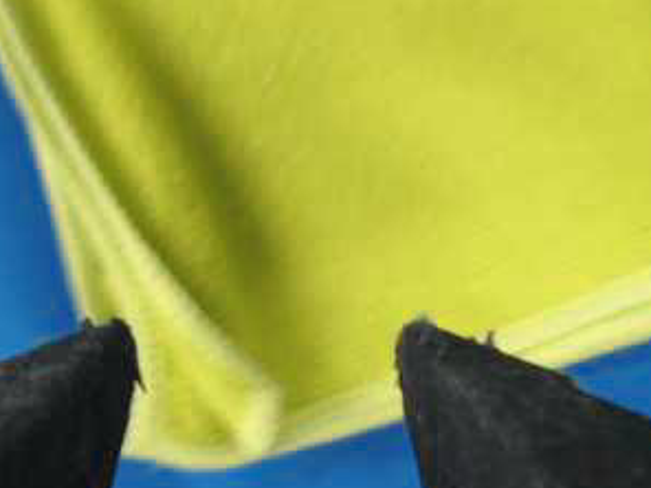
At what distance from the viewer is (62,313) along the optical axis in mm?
314

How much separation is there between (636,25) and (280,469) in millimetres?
122

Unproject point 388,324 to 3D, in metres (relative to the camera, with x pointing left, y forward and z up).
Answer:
(-0.013, 0.304, -0.017)

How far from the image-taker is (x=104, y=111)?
0.987ft

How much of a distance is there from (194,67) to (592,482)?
0.748 ft

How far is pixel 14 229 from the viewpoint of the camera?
0.318 metres

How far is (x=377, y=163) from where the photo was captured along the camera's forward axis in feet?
1.013

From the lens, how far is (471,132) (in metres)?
0.308

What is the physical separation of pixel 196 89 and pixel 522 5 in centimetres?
7.2

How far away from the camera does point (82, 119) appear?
301 millimetres

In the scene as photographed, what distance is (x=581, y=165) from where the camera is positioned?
304 millimetres

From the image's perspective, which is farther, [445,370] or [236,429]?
[236,429]

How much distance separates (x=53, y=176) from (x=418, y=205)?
8.0cm

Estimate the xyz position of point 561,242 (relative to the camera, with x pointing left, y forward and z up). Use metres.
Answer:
(-0.049, 0.301, 0.000)

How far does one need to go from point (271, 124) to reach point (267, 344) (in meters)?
0.048

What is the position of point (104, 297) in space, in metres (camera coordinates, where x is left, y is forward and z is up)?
(0.047, 0.305, -0.012)

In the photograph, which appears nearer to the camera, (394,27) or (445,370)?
(445,370)

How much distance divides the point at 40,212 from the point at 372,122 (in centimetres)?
7.7

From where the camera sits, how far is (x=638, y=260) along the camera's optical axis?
11.63 inches

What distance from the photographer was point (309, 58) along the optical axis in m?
0.312
